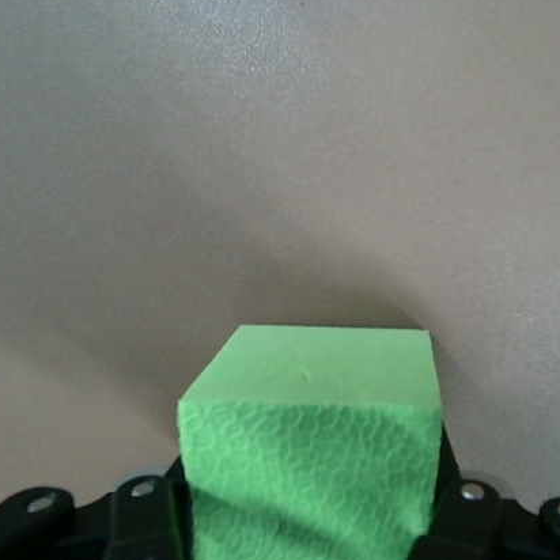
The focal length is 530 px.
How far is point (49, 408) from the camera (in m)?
0.178
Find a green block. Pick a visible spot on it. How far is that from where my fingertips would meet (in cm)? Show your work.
Where the fingertips would meet: pixel (324, 457), depth: about 16.4 cm
Green block: pixel (309, 426), depth: about 10.9 cm
Ahead = object depth - fingertip depth = 10.9 - 16.4 = -5.5 cm
Right of the fingertips: about 0.0 cm
Down from the fingertips: about -2.8 cm
Straight-line distance = sqrt(ahead^2 + right^2 + down^2) = sqrt((-5.5)^2 + 0.0^2 + (-2.8)^2) = 6.2 cm
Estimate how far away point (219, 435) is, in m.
0.110
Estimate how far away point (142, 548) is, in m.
0.088
